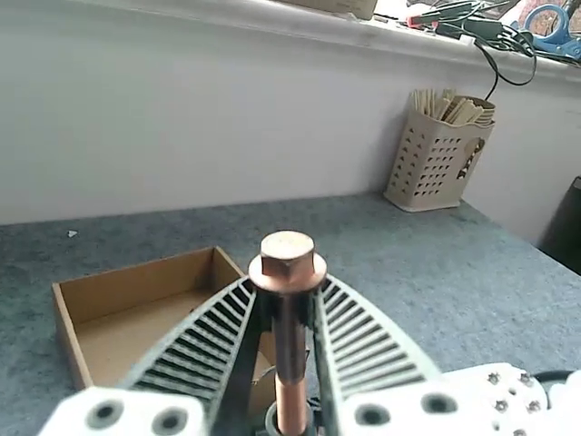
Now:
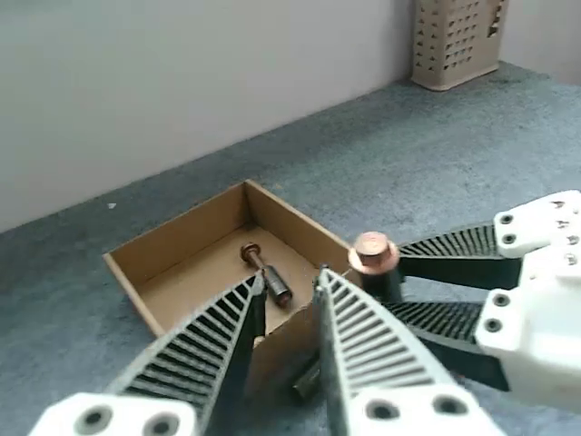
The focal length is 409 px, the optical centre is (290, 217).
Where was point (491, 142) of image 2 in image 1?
[441, 270]
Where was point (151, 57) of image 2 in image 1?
[159, 111]
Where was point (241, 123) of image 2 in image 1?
[223, 191]
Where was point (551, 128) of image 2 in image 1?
[494, 272]
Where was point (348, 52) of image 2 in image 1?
[335, 156]
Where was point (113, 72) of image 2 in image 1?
[120, 113]
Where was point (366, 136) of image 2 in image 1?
[333, 234]
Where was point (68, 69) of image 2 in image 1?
[78, 99]
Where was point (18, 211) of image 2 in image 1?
out of view
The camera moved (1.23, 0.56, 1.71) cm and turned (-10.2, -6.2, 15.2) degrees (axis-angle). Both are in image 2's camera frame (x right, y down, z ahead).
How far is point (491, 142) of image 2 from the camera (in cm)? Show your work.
Same point in image 1: (441, 270)
Lens distortion: small
Without the rotation = (441, 270) rotated by (10.2, 6.2, -15.2) degrees = (493, 149)
Parallax in y = 149 - 142 = 7 px, too small to triangulate
Depth by eye ≈ 50.3 cm
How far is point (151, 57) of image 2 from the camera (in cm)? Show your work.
Same point in image 1: (159, 111)
Lens distortion: small
Without the rotation = (159, 111) rotated by (10.2, 6.2, -15.2) degrees = (167, 69)
Parallax in x = 167 - 151 = 16 px
Pixels from centre = 167 - 290 = -123 px
Depth = (focal length × move right - pixels from centre × move ahead) / parallax = (409 × 1.23 - (-123) × 1.71) / 16 = (503.07 - (-210.33)) / 16 = 713.4 / 16 = 44.6 cm
